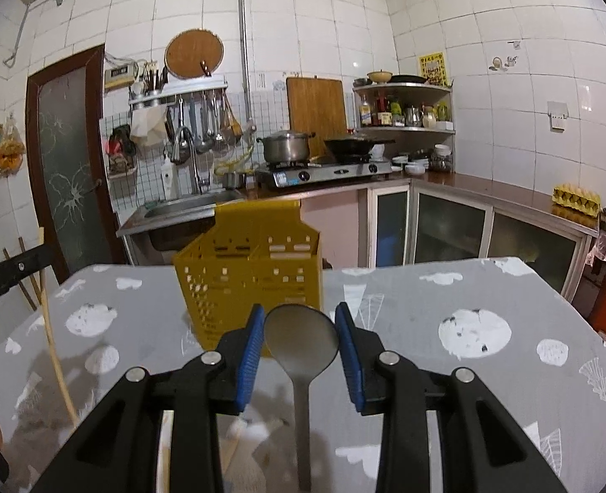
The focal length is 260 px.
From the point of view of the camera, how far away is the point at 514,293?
0.32 m

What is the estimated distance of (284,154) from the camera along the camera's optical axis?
4.104ft

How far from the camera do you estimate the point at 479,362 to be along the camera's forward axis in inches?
8.80

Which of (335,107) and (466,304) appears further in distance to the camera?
(335,107)

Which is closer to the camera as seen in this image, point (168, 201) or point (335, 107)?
point (168, 201)

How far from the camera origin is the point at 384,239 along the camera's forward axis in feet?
4.82

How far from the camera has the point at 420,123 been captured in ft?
5.05

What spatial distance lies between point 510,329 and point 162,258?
1.37 m

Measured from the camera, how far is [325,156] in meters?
1.67

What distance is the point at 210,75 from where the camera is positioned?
1.24 m

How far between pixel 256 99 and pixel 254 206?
1452 mm

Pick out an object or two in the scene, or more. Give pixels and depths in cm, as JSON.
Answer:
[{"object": "grey spoon", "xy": [301, 338], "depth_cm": 10.8}]

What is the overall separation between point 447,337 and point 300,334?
256 mm

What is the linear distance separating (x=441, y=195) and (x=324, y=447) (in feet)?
4.40

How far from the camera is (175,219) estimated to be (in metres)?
0.93

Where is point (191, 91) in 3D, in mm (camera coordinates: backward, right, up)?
(-1173, -633, 881)

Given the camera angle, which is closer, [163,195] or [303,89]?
[163,195]

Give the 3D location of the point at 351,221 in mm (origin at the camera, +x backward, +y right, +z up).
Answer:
(-1389, 268, 138)
